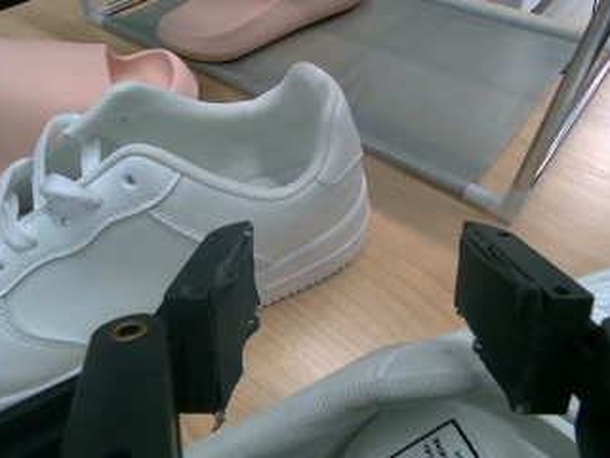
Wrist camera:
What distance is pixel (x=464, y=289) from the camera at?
about 9.9 centimeters
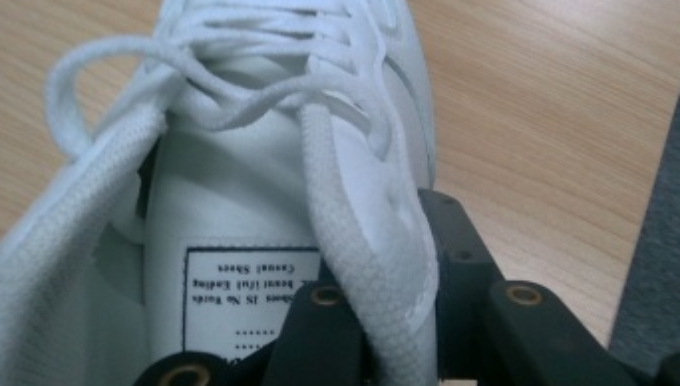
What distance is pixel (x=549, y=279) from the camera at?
about 16.4 centimeters
